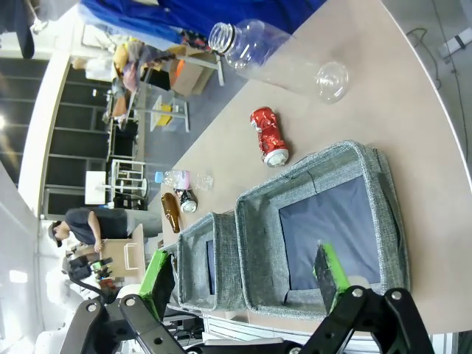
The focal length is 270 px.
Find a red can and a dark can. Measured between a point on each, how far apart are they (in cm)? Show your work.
Red can: at (274, 150), depth ≈ 49.4 cm
Dark can: at (186, 197), depth ≈ 91.3 cm
Gap in the image plane ≈ 26.9 cm
Depth gap = 91.3 - 49.4 = 41.9 cm
Straight-line distance = √(gap in the image plane² + depth gap²) = √(26.9² + 41.9²) = 49.8 cm
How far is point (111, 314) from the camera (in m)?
0.103
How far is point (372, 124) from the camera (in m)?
0.358
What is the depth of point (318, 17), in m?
0.446
